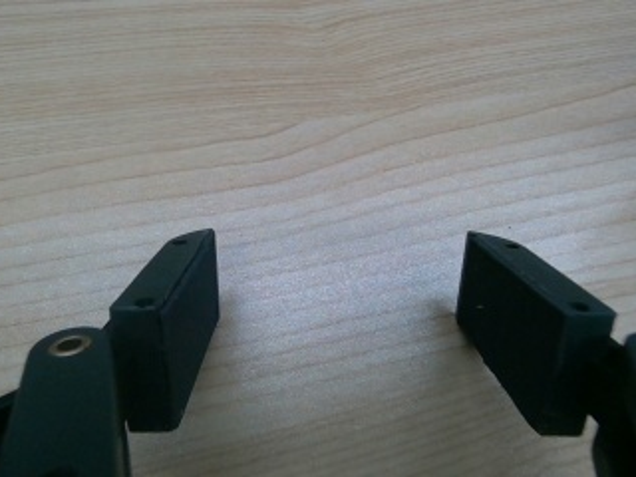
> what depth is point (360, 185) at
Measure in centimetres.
Roughly 13.4 centimetres
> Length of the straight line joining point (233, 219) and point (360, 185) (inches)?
Roughly 1.6 inches
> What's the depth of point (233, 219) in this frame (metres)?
Roughly 0.126 metres
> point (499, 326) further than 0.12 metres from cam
No
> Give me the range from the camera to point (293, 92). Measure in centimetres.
Roughly 15.1 centimetres
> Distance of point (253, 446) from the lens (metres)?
Roughly 0.097 metres
